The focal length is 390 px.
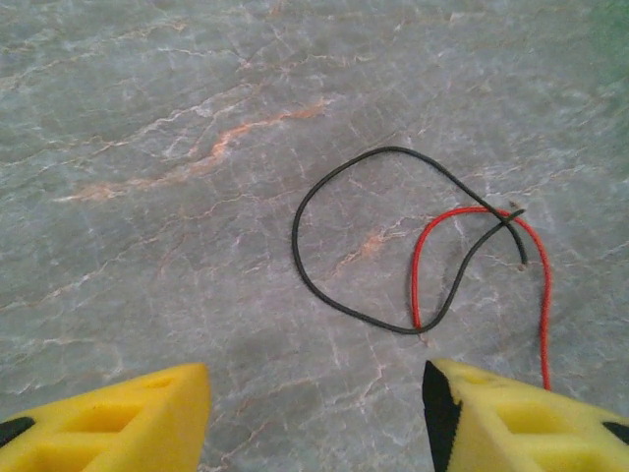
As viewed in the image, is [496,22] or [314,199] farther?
[496,22]

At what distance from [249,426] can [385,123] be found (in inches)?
8.16

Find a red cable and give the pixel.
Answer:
(414, 274)

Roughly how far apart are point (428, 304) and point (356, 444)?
0.089m

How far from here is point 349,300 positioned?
0.227 m

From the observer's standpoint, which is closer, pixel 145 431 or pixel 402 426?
pixel 145 431

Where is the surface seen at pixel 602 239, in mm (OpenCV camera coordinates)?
(203, 2, 266)

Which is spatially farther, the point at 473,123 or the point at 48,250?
the point at 473,123

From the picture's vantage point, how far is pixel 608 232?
26.8 centimetres

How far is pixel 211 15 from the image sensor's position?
0.896 ft

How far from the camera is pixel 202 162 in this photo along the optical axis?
0.239m

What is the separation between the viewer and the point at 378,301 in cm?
23.0

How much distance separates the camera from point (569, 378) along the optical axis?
23.3 cm

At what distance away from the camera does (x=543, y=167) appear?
27.6 centimetres

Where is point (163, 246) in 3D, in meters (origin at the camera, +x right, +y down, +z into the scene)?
(-0.083, 0.005, 0.220)

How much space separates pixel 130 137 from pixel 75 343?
0.123 metres

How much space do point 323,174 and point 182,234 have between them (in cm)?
9.5

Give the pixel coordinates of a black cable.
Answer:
(295,237)

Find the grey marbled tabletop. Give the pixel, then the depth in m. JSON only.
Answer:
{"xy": [147, 147], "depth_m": 0.236}

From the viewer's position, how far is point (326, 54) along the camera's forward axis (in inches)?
10.93
